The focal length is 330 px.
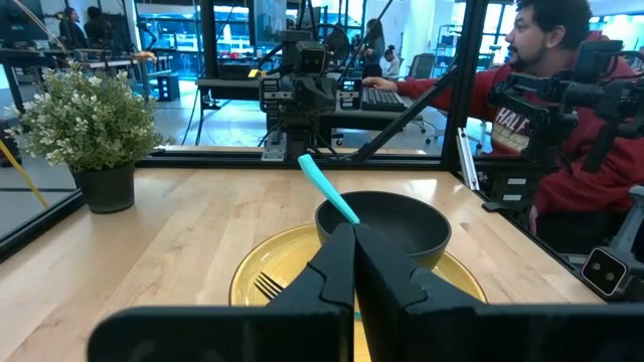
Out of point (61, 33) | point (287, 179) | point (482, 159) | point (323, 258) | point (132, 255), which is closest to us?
point (323, 258)

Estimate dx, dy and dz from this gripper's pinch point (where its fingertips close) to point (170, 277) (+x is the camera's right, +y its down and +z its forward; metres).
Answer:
(-0.194, 0.092, 0.277)

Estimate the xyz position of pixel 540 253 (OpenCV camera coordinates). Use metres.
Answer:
(0.307, 0.099, 0.459)

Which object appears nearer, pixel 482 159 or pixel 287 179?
pixel 287 179

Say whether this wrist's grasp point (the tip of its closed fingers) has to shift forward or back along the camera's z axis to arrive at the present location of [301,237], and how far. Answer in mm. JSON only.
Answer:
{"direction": "forward", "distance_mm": 331}

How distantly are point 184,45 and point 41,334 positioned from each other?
4588 mm

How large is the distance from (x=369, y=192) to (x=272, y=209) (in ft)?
0.650

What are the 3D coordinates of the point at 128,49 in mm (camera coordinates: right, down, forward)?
(-2406, -1649, 3953)

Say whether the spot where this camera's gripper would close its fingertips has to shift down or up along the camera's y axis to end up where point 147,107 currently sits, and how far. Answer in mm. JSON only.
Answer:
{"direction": "up", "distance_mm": 139}

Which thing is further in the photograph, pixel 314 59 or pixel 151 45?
pixel 151 45

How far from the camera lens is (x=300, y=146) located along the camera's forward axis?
748mm

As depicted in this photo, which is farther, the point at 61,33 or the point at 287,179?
the point at 61,33

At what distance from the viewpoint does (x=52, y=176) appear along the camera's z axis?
2818 mm

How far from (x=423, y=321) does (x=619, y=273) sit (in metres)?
0.444

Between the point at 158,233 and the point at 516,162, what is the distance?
2.609 feet

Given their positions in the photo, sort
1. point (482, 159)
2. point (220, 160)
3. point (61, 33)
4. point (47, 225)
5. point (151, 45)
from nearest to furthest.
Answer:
point (47, 225) < point (220, 160) < point (482, 159) < point (61, 33) < point (151, 45)

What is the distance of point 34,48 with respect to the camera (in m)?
3.295

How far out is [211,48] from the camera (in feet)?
3.740

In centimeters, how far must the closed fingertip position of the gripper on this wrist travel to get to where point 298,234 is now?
33.8

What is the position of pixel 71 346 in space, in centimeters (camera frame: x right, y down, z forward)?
(-22.9, 14.7, 29.2)

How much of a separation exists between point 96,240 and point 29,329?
0.157 m

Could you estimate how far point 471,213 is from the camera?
0.572 m

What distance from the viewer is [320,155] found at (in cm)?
75.7

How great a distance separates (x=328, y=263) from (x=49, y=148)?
19.71 inches

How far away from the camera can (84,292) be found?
356 mm

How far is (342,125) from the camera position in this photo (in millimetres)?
1100

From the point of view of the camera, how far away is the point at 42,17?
3346mm
